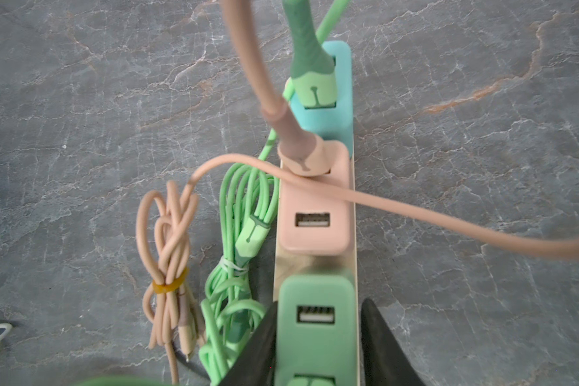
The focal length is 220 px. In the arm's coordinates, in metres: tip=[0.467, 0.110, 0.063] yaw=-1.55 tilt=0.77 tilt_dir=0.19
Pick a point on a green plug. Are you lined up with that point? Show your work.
Green plug: at (312, 71)
Spot straight below the gripper: (319, 316)
Error right in the picture ≈ 0.005 m (as if seen from straight overhead; perspective puts the point's pixel left of the landing spot)
Error up in the picture ≈ 0.075 m
Picture right, in the arm's axes = (cos(yaw), sin(yaw)) = (cos(-1.55), sin(-1.55)) = (0.021, -1.000)
Picture up, in the arm's axes = (-sin(yaw), cos(yaw)) = (1.000, 0.021)
Move = error right * picture right + error up * picture up = 0.005 * (0.021, -1.000) + 0.075 * (1.000, 0.021) = (0.075, -0.003) m
Goal = tip + move = (0.467, 0.110) + (0.075, -0.003) = (0.542, 0.107) m
Distance to move = sqrt(0.075^2 + (-0.003)^2) = 0.075 m
Lined up (within 0.02 m)? 0.075 >= 0.02, so no
